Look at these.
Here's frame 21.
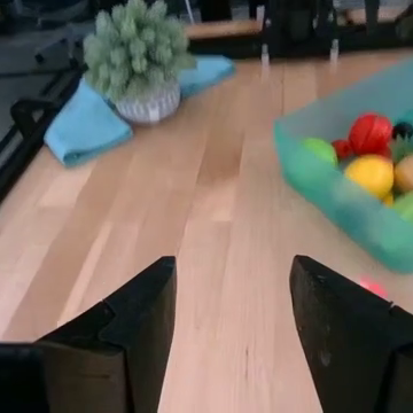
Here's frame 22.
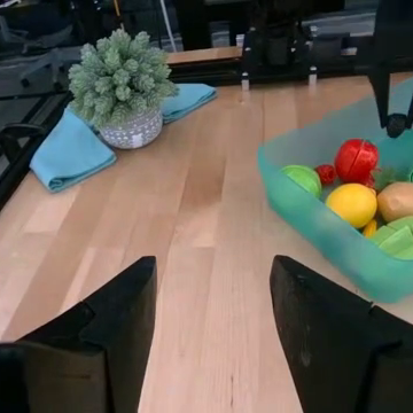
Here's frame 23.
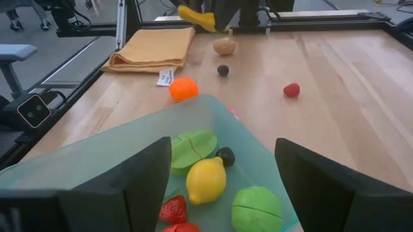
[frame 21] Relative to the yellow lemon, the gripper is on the left.
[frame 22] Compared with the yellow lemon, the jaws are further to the left in the image.
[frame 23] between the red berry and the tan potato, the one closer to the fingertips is the red berry.
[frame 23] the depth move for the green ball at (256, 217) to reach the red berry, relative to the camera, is farther
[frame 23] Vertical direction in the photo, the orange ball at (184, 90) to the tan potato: up.
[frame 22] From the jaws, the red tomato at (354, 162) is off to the right as seen in the photo.
